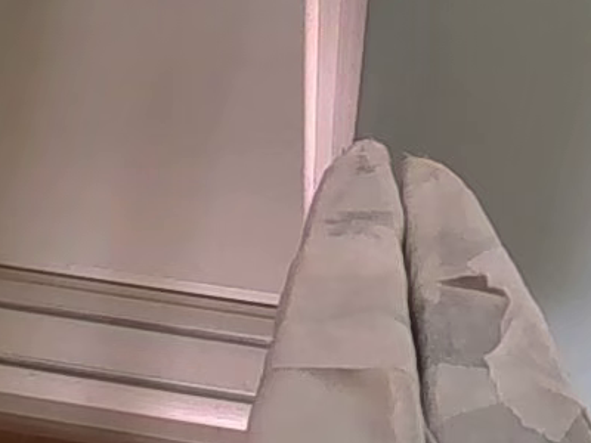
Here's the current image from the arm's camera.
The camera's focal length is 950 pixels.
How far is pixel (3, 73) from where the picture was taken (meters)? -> 0.654 meters
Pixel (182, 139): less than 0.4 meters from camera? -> no
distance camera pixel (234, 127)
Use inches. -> 25.2 inches
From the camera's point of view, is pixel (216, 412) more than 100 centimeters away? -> no
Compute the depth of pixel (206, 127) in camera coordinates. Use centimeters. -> 63.9 centimeters
